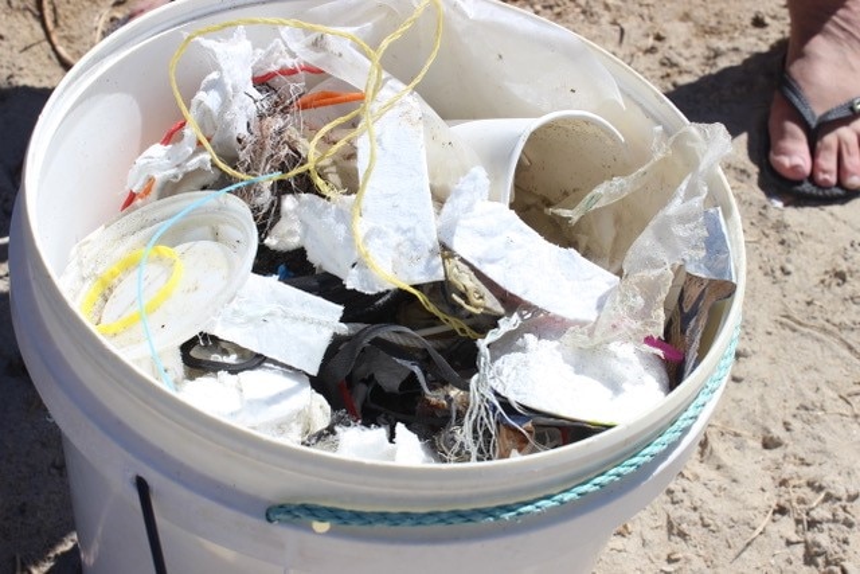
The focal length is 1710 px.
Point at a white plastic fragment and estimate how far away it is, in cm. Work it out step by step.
Location: (380, 213)
Opposite edges: (354, 288), (417, 102)
Size in pixels = √((417 − 354)² + (288 − 102)²) = 196 px
Physical size ≈ 8.5 cm
Distance from the camera = focal length × physical size / size in pixels = 1710 × 8.5 / 196 = 74.2 cm
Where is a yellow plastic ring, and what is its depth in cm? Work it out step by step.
Location: (118, 273)
Opposite edges: (88, 319), (178, 256)
Size in pixels = √((178 − 88)² + (319 − 256)²) = 110 px
Physical size ≈ 4.7 cm
Distance from the camera = focal length × physical size / size in pixels = 1710 × 4.7 / 110 = 73.1 cm
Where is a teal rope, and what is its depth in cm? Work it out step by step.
Location: (520, 506)
Opposite edges: (266, 518), (722, 385)
Size in pixels = √((722 − 266)² + (518 − 385)²) = 475 px
Physical size ≈ 17.7 cm
Distance from the camera = focal length × physical size / size in pixels = 1710 × 17.7 / 475 = 63.7 cm
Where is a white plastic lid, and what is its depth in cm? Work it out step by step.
Location: (167, 270)
Opposite edges: (82, 312), (253, 221)
Size in pixels = √((253 − 82)² + (312 − 221)²) = 194 px
Physical size ≈ 8.3 cm
Distance from the camera = focal length × physical size / size in pixels = 1710 × 8.3 / 194 = 73.2 cm
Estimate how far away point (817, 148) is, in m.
1.21
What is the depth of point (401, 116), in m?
0.78
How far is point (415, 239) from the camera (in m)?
0.73
